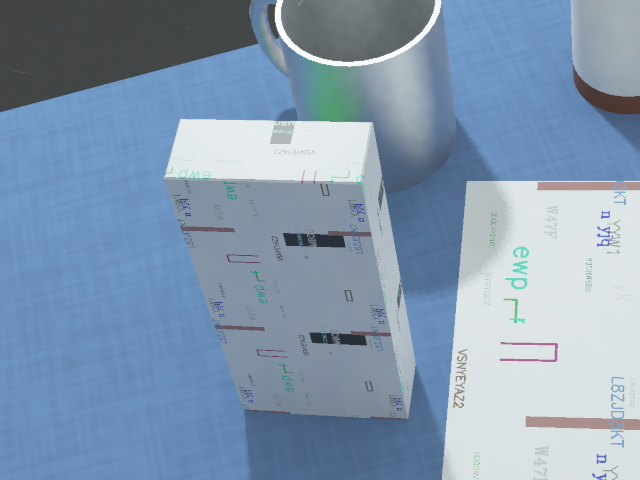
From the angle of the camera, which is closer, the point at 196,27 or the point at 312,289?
the point at 312,289

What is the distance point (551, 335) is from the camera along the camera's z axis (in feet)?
2.707

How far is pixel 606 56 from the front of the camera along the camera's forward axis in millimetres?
878

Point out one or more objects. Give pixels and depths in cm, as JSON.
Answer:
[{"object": "box", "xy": [296, 263], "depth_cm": 71.2}]

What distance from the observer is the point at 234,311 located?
750 millimetres

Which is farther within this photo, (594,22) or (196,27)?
(196,27)

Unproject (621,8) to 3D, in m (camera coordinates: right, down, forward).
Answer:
(0.159, -0.122, 0.845)

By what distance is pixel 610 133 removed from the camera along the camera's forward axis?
902mm

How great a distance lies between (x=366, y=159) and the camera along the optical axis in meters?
0.669

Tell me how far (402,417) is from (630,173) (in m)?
0.197

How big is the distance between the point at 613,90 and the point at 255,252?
0.928 ft

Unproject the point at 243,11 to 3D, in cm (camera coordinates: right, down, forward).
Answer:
(-10.1, -30.1, 211.3)

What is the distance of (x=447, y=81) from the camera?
0.874 m

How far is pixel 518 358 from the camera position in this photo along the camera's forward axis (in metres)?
0.819

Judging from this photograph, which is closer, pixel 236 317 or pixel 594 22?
pixel 236 317

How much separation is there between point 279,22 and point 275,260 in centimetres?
18.2

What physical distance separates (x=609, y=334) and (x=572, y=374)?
3.1 centimetres

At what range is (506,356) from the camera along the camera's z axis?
2.694 feet
